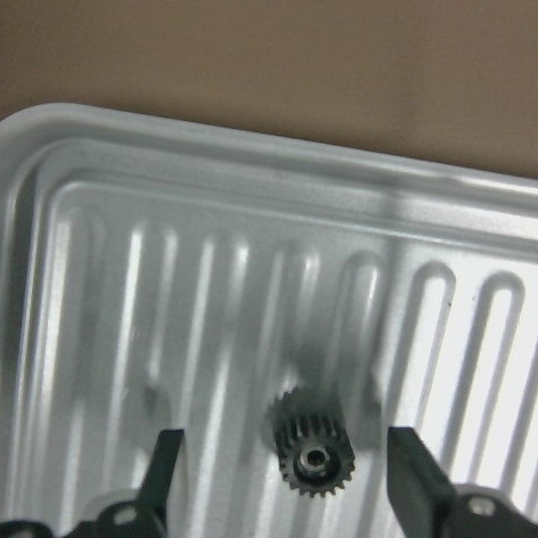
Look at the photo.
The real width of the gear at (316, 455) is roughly 21 millimeters.
